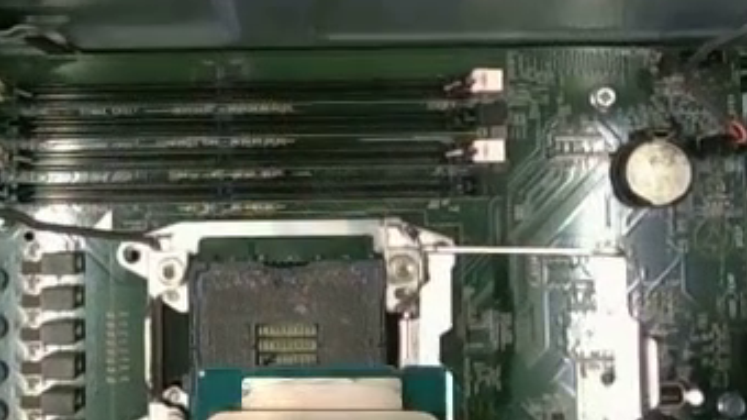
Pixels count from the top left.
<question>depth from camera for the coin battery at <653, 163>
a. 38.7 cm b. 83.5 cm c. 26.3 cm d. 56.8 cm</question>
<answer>c.</answer>
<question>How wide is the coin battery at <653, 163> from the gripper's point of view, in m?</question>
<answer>0.024 m</answer>
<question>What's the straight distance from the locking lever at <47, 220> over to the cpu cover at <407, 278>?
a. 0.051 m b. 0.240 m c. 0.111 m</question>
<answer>c.</answer>
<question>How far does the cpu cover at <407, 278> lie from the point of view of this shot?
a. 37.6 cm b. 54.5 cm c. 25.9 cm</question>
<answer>c.</answer>
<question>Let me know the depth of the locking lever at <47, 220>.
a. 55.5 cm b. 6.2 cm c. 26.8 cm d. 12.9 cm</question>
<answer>c.</answer>
